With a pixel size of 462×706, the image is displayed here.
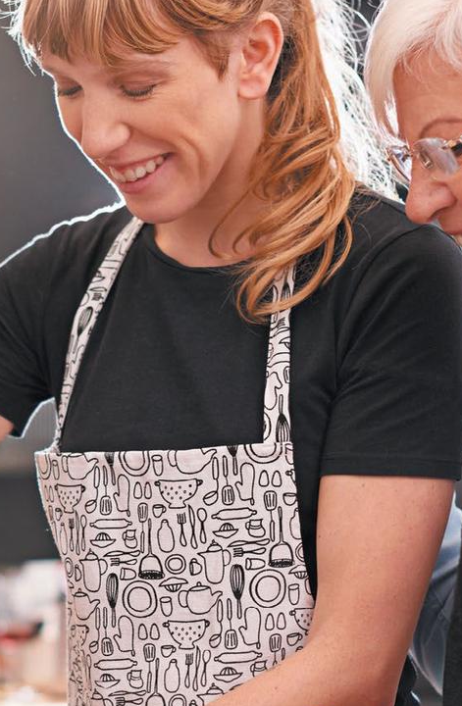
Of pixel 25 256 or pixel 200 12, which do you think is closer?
pixel 200 12

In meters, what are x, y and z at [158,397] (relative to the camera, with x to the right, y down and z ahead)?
(-0.06, 0.04, 1.27)

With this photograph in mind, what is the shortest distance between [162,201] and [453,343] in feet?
0.83

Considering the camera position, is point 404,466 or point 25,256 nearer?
point 404,466

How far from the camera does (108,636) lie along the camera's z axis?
1.23 meters

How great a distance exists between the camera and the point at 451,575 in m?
1.27

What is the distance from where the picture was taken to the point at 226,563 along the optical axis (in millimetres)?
1208

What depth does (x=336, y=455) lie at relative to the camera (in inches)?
45.7

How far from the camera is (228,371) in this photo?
1.25m

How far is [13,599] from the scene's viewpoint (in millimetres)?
3415

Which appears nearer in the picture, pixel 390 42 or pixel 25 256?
pixel 390 42

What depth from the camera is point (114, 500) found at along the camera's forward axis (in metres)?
1.25

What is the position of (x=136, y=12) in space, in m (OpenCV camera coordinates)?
(-0.07, -0.25, 1.16)

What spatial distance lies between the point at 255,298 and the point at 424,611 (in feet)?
0.97

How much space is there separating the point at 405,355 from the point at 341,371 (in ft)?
0.18

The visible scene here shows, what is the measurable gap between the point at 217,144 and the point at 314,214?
100mm

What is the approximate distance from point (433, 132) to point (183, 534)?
1.20 feet

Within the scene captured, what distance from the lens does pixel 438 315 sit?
3.94 feet

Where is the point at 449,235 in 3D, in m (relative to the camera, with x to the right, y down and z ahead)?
(0.17, -0.09, 1.19)

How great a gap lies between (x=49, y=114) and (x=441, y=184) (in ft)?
12.7

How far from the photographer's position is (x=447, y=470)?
1.16 m
